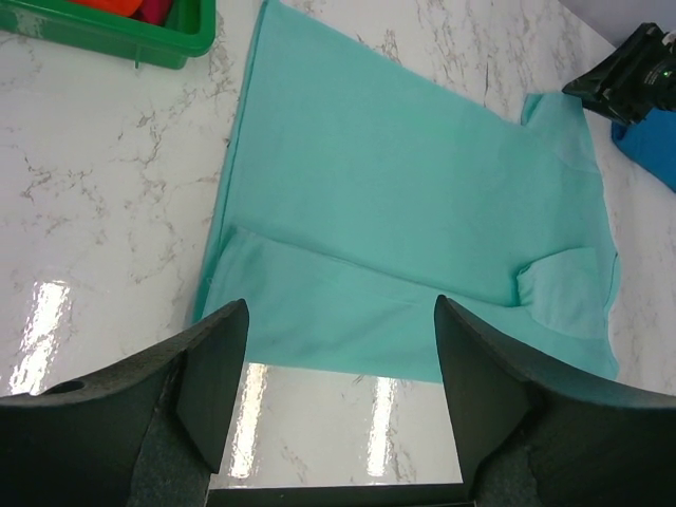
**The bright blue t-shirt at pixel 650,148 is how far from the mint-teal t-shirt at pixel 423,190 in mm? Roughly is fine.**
508 millimeters.

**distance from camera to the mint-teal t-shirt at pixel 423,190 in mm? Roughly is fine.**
463 millimeters.

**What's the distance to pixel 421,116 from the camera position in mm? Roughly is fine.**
475 millimeters.

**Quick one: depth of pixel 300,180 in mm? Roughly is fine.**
391 millimeters.

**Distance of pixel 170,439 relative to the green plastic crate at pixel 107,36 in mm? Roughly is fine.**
319 millimeters.

